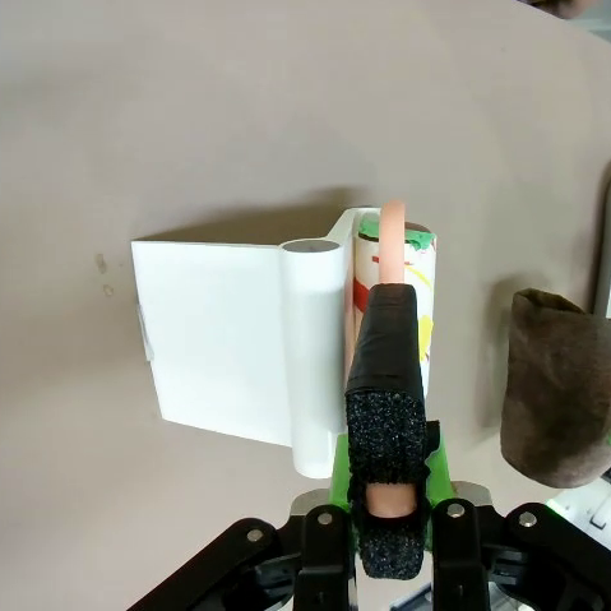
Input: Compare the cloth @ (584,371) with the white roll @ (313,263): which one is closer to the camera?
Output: The white roll.
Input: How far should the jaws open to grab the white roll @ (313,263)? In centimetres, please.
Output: 2.4 cm.
